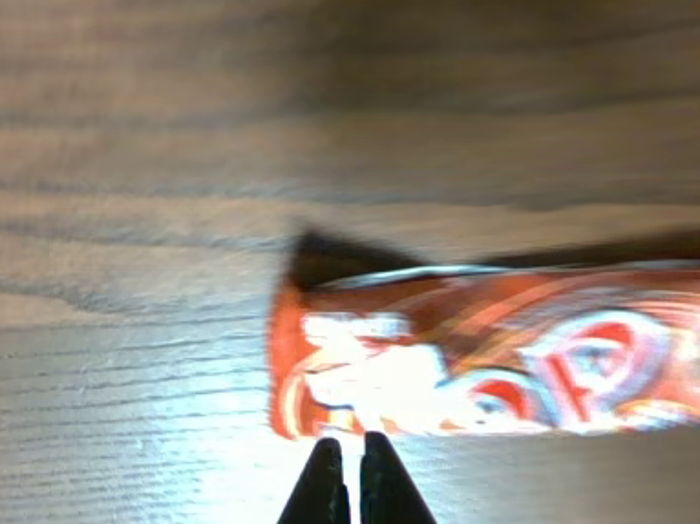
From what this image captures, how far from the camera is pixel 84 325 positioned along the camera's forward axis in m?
0.169

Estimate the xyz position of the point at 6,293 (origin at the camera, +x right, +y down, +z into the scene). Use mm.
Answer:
(-98, 9, 167)

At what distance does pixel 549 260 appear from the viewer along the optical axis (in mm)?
167

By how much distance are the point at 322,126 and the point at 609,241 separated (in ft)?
0.280

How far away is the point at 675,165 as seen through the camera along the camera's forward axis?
162 mm

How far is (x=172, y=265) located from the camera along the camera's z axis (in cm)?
16.6

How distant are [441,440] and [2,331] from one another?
0.436 ft

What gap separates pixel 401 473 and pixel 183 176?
0.109 meters

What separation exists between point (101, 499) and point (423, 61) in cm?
16.0

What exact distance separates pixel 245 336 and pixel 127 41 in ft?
0.282

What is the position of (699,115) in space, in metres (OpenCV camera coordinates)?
(0.093, -0.039, 0.159)

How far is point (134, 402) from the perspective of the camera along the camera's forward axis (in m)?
0.174

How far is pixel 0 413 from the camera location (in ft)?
0.572

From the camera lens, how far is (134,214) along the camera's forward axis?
163 mm

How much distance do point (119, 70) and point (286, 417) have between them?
4.17 inches

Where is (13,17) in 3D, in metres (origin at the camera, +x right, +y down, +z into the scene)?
(-0.088, -0.064, 0.152)

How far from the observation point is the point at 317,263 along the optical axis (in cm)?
16.6

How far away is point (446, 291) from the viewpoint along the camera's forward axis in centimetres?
16.5
